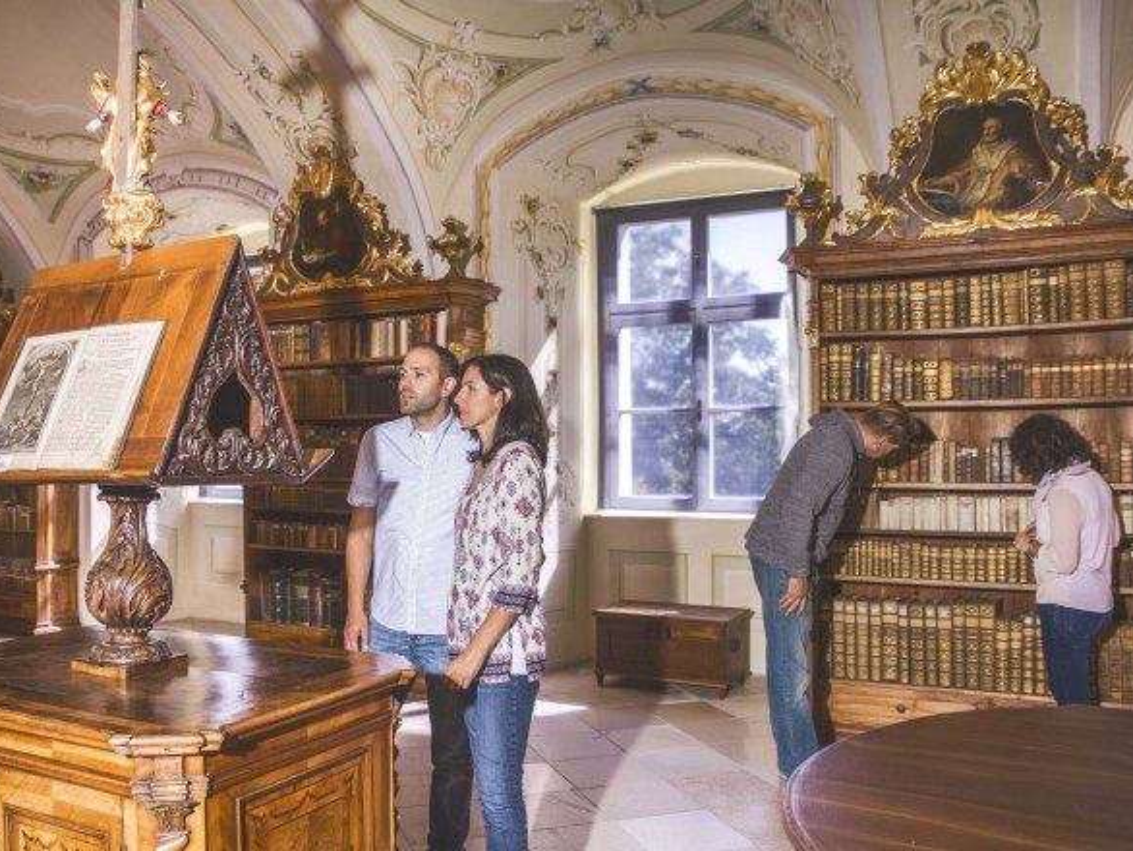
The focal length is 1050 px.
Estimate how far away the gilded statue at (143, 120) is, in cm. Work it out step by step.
Edge pixels: (138, 52), (138, 188)
Real size ≈ 26.4 cm
Size in the image = 188 - 52 = 136 px
Distance = focal length × real size / size in the image = 1050 × 26.4 / 136 = 203.8 cm
